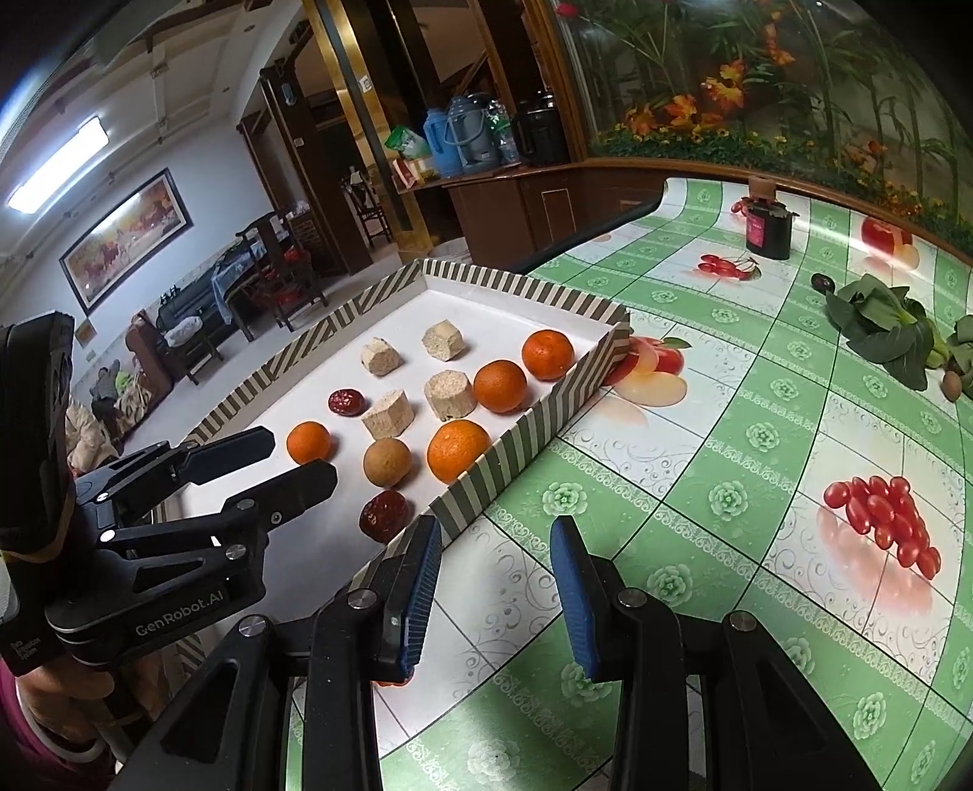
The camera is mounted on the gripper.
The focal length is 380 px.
1. In the real world, how wide is the tan round fruit seen at (387, 462), in cm?
2.7 cm
2. What's the length of the vector from the tan round fruit seen at (387, 462) to the beige crumbly chunk seen at (444, 341), in cm?
10.3 cm
3. I'd like the distance from the camera to the beige crumbly chunk seen at (444, 341). Use cm.
25.5 cm
